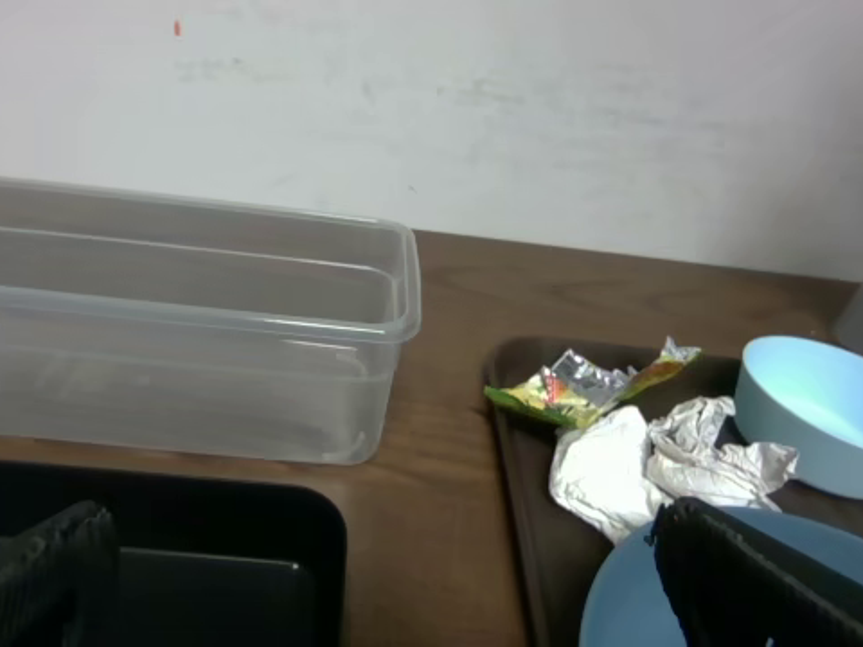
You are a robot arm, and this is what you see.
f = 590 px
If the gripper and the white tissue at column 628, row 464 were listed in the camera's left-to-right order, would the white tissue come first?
no
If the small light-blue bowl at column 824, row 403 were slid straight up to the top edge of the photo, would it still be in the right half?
yes
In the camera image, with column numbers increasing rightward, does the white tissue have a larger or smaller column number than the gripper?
larger
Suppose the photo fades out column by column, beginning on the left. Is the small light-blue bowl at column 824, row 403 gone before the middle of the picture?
no
